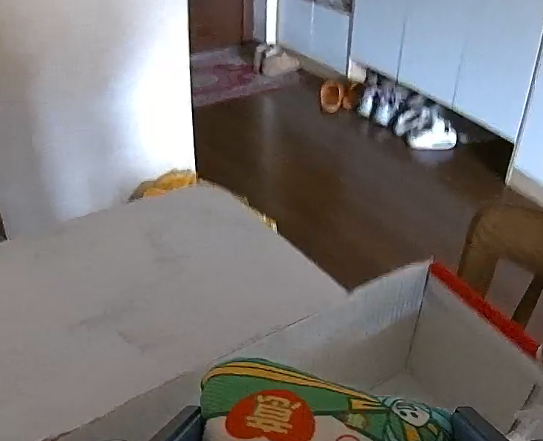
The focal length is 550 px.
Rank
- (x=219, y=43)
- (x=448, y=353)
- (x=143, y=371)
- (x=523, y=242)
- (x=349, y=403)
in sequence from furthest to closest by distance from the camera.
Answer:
(x=219, y=43) → (x=523, y=242) → (x=143, y=371) → (x=448, y=353) → (x=349, y=403)

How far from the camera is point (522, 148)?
1920 mm

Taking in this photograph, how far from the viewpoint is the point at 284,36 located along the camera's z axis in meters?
2.99

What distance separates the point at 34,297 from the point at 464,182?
6.200ft

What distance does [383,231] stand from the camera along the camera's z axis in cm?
182.3

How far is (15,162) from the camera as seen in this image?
1.18m

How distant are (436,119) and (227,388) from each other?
7.480 feet

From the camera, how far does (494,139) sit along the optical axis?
2163 millimetres

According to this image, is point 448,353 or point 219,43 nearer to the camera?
point 448,353

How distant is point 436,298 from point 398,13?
2.16 metres

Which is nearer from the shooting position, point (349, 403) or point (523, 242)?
point (349, 403)

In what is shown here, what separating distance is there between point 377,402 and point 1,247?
49.2 centimetres

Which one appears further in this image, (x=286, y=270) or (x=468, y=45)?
(x=468, y=45)

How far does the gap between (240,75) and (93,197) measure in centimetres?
166.7

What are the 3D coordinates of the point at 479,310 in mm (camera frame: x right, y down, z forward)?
(125, 53, 316)

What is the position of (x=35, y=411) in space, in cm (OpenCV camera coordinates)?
(-18.0, 13.7, 37.1)

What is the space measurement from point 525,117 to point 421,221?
57.2 centimetres

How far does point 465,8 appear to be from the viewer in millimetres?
1931

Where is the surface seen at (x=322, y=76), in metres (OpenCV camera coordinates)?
(0.253, -0.755, 2.823)

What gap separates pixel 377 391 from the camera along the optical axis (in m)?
0.39

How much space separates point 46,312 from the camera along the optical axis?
0.45m

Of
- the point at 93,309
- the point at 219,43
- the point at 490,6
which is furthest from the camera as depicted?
the point at 219,43

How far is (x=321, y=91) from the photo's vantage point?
258.9cm
